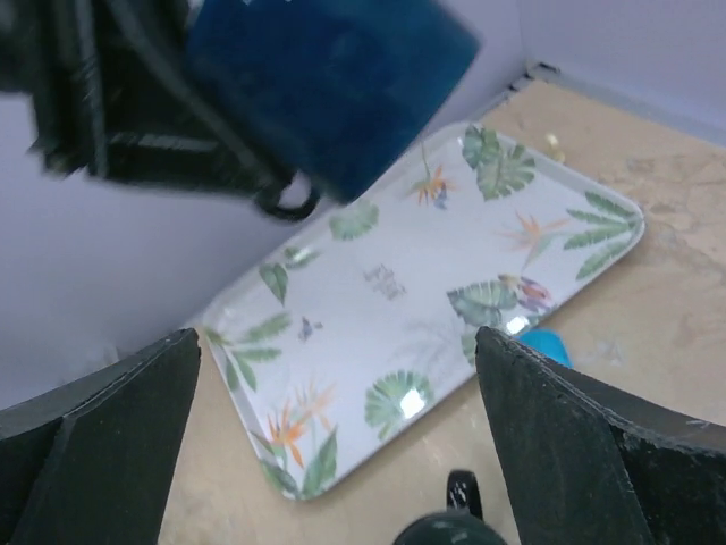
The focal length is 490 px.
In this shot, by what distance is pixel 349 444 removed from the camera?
0.464 meters

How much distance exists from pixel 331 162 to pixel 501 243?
39.2 centimetres

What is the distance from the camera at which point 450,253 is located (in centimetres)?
55.5

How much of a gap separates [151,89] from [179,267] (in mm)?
496

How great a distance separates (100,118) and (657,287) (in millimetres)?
462

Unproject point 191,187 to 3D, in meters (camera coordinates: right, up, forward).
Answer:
(-0.078, 0.038, 0.221)

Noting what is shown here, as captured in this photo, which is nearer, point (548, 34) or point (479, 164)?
point (479, 164)

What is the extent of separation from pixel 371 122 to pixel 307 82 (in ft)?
0.084

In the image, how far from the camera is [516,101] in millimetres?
683

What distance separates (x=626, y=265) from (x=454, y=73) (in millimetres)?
390

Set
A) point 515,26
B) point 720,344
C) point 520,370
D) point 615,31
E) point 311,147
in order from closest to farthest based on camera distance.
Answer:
point 520,370, point 311,147, point 720,344, point 615,31, point 515,26

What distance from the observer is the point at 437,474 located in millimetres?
424

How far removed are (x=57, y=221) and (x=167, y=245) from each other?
0.131 meters

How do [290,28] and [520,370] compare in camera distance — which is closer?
[520,370]

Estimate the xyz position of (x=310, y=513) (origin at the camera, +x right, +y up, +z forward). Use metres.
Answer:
(-0.048, -0.219, 0.441)

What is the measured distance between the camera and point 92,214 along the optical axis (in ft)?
1.846

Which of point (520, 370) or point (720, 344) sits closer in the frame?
point (520, 370)

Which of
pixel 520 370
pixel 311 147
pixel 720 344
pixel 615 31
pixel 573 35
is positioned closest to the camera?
pixel 520 370

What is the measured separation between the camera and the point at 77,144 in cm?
20.5

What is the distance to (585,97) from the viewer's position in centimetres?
64.1

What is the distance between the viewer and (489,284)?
0.515m

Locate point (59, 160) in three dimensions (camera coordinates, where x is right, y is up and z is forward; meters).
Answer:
(-0.127, 0.047, 0.199)

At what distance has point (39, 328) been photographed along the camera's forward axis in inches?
23.98
